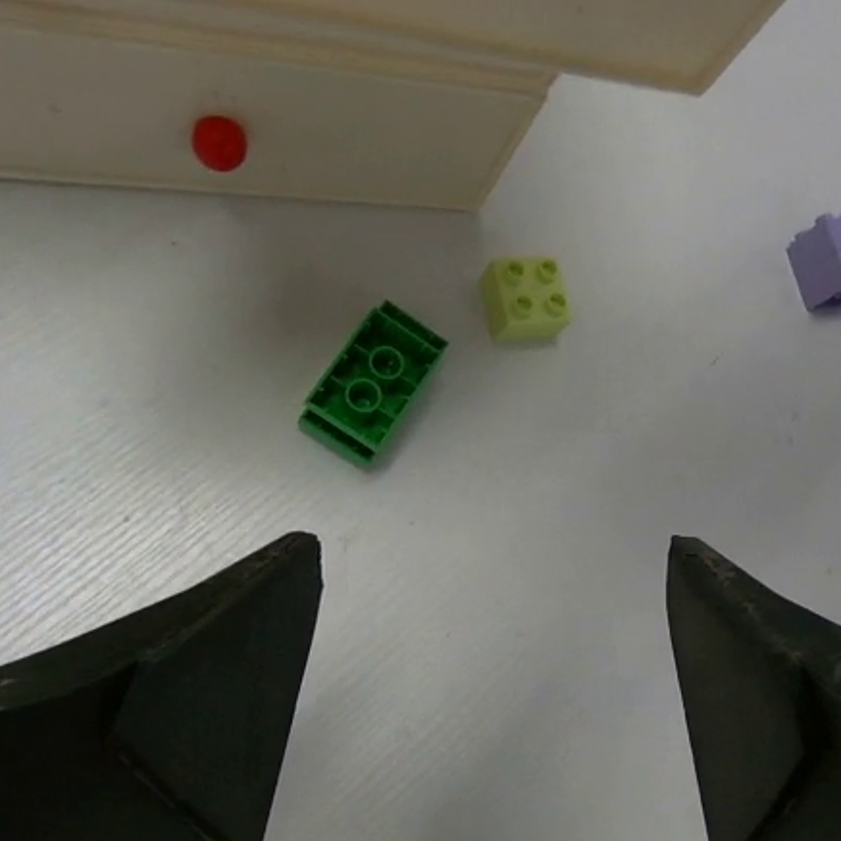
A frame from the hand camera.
Which way, left or right, should you tell someone standing in front of the camera and facing it to turn so the red knob seen at x=220, y=143 is straight ahead? -> right
Suppose the lavender lego seen at x=836, y=258 stays put and the red knob seen at x=220, y=143 is blown away from it. Would the red knob seen at x=220, y=143 drift to the right in the photo? -> no
Suppose the picture is mirrored top-to-bottom. Is the lavender lego seen at x=836, y=258 then to the left or right of the lime-yellow lego seen at x=524, y=295? -> right
Shifting my gaze from the dark green lego seen at x=362, y=397 to the lime-yellow lego seen at x=524, y=295 in this shot, do my eyes move left or right? -> right
If the robot must push one through a tight opening, which is the safer choice, the red knob seen at x=220, y=143 or the lavender lego seen at x=836, y=258? -> the red knob
Which side of the photo, bottom or top, should a crop start from so that the red knob seen at x=220, y=143 disappears before the dark green lego seen at x=362, y=397? -> top
